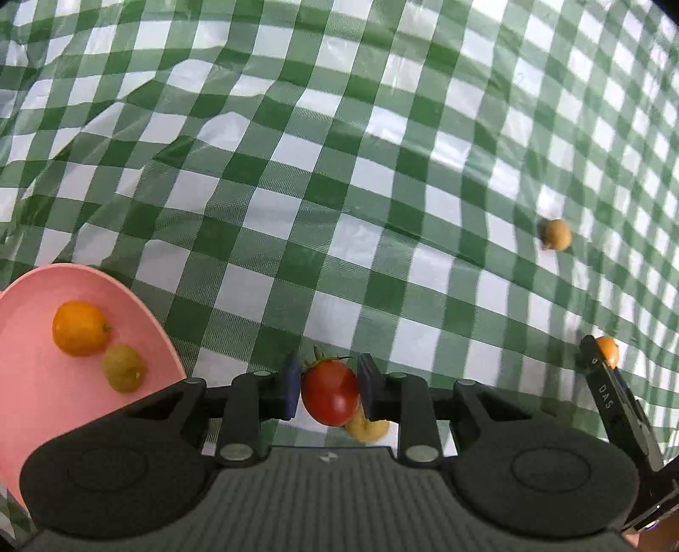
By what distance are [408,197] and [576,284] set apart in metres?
0.207

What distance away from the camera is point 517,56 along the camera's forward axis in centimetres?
20.7

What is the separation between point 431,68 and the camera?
22.7 centimetres

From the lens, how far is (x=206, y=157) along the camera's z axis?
20.9 cm

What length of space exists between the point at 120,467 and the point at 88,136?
10.31 inches

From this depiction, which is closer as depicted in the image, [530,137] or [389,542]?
[389,542]

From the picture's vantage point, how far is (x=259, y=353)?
0.193m

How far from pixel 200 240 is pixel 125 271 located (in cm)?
6.1

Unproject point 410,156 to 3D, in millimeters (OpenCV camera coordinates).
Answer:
(67, -106, 245)

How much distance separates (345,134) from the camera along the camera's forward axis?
0.776 feet

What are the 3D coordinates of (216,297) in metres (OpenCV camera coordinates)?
(-0.075, 0.009, 0.197)

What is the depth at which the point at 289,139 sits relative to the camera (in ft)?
0.742

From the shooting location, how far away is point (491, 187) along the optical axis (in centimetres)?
25.4

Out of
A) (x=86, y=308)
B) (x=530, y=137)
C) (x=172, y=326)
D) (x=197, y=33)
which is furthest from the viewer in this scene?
(x=530, y=137)

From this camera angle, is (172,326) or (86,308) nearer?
(86,308)

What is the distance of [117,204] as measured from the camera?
0.189 metres

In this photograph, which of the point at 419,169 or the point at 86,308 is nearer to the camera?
the point at 86,308

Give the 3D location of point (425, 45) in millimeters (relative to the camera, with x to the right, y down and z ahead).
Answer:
(86, -214, 216)

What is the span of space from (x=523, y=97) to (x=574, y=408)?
1.020ft

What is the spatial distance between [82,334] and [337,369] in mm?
153

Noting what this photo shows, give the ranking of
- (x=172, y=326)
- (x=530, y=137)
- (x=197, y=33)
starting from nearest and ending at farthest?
(x=172, y=326) → (x=197, y=33) → (x=530, y=137)

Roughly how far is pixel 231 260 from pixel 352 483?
176 mm

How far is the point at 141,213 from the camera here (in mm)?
193
